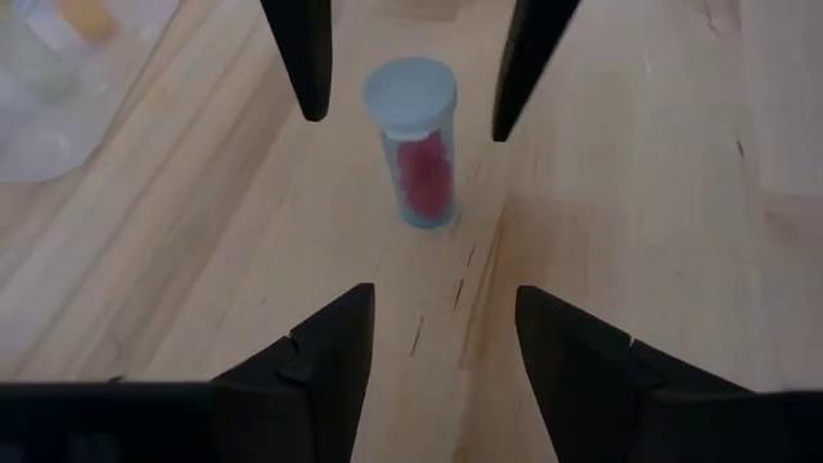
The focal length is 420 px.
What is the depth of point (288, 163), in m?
0.192
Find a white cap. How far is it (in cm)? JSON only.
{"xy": [409, 91], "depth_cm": 12.2}
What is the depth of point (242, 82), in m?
0.223
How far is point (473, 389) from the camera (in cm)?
13.7
